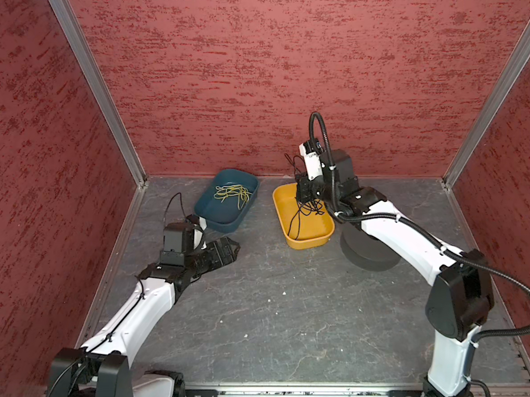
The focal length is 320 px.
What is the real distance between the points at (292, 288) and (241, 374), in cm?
26.7
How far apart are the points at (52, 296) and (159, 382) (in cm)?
40.3
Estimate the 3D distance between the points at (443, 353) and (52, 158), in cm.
97.0
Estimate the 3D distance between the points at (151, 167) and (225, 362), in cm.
78.3
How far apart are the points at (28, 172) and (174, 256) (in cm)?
38.9
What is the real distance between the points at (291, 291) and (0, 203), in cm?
71.3
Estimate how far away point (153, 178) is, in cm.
125.2
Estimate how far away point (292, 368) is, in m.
0.820
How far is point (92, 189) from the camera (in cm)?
97.2
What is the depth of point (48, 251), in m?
0.781
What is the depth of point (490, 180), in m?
1.041
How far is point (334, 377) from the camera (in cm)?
80.8
